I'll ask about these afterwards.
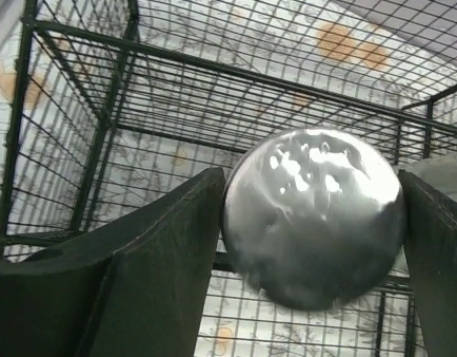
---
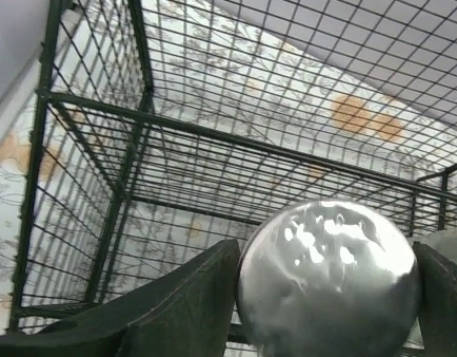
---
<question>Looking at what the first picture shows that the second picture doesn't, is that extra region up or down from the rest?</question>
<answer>Down.</answer>
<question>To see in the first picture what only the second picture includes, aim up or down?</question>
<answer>Up.</answer>
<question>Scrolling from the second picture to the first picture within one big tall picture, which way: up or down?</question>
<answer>Down.</answer>
